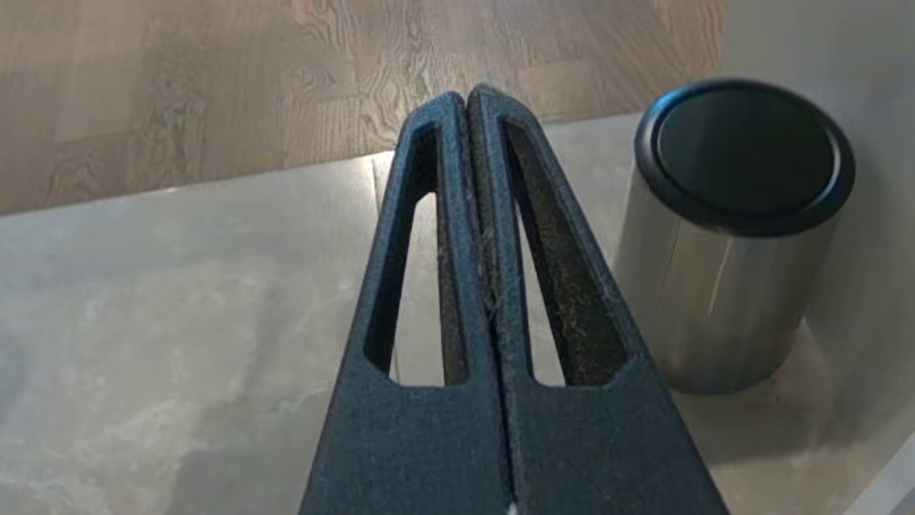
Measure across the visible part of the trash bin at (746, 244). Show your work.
Physical size ≈ 18.5 cm
Endpoints: (629, 200), (816, 271)
Size in pixels = sqrt((816 - 629)^2 + (271 - 200)^2) = 200 px
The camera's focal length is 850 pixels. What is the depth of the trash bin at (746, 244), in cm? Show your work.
Depth = focal length * physical size / size in pixels = 850 * 18.5 / 200 = 78.6 cm
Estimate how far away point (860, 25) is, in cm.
78.7
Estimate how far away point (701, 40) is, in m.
1.316
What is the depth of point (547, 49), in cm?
133.8
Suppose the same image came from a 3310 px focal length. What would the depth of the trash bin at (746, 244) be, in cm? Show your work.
Depth = focal length * physical size / size in pixels = 3310 * 18.5 / 200 = 306.2 cm
